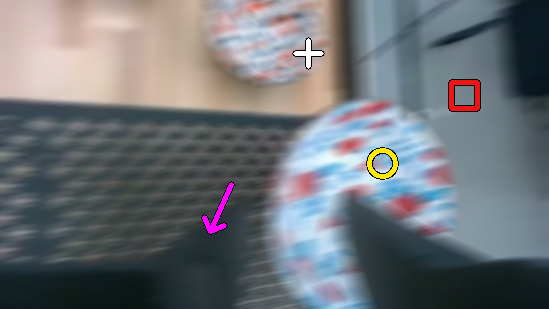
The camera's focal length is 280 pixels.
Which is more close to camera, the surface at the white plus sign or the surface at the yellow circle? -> surface at the yellow circle
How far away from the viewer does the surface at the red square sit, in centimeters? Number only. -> 171.0
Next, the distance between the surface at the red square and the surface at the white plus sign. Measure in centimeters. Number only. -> 183.3
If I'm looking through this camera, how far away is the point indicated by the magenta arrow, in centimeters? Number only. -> 7.0
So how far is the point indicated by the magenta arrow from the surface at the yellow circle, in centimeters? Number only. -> 14.8
